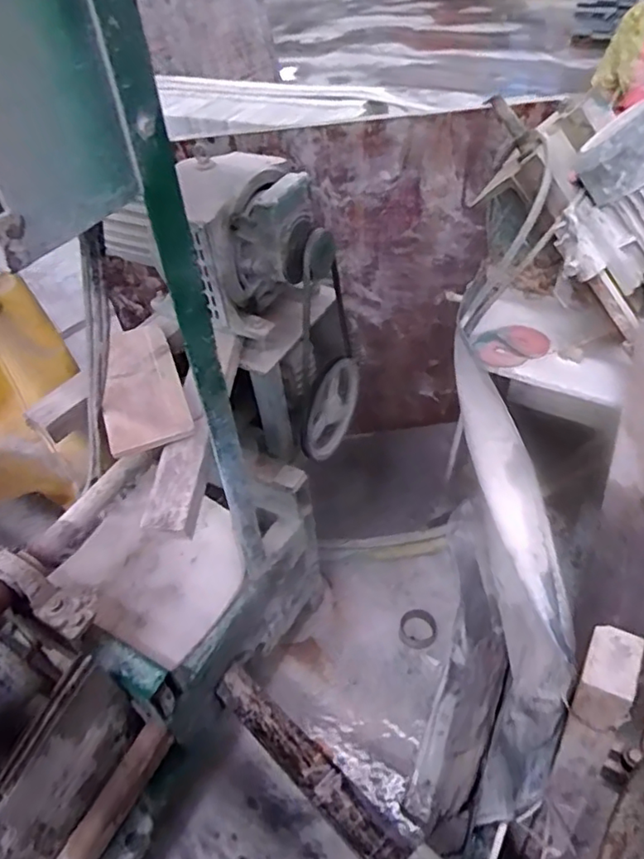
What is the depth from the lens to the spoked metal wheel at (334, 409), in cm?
117.2
